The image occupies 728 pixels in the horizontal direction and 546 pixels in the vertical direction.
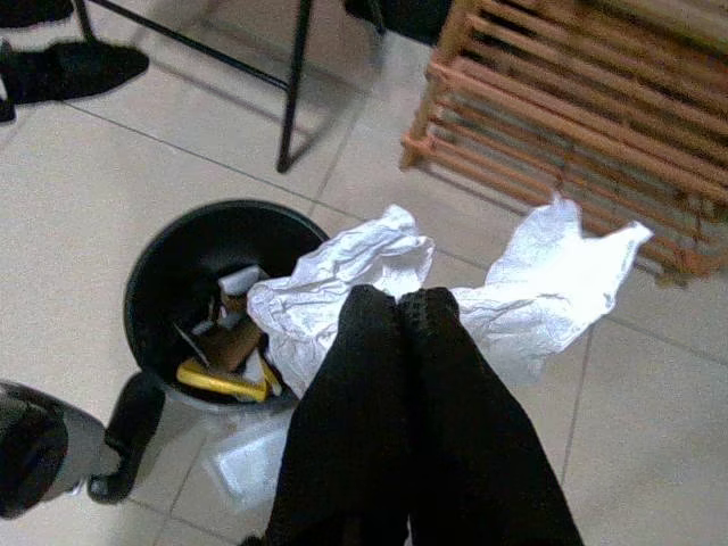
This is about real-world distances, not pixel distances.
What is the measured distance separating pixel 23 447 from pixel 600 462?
75.8 centimetres

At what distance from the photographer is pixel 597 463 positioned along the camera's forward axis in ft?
2.38

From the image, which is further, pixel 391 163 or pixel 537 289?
pixel 391 163

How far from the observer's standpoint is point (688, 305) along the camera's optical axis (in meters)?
0.83

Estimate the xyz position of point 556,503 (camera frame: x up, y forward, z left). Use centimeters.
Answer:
(-3.1, 6.1, -2.6)

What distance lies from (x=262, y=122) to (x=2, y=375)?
0.58 m

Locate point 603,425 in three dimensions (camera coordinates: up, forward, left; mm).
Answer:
(-253, 745, -390)

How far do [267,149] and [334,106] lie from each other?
0.16 metres

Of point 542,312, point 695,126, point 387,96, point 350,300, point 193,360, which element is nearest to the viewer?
point 350,300

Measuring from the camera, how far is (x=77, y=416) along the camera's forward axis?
45.4 centimetres

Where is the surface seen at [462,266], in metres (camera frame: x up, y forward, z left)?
(0.007, 0.804, -0.172)

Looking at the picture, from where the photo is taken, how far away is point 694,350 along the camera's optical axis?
0.80 meters

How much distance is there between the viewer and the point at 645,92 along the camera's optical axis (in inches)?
24.60

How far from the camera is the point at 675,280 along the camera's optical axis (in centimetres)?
80.6

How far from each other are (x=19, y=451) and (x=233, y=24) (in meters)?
0.85

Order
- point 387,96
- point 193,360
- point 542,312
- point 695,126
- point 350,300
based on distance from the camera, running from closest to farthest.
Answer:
1. point 350,300
2. point 542,312
3. point 193,360
4. point 695,126
5. point 387,96

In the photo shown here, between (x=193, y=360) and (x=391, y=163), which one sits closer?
(x=193, y=360)

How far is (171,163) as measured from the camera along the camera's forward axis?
81.4cm

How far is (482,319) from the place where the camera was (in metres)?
0.11

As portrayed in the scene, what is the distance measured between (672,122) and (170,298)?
0.77 meters

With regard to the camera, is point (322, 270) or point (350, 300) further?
point (322, 270)

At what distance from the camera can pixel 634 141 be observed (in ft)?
1.97

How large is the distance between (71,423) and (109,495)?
22.9 centimetres
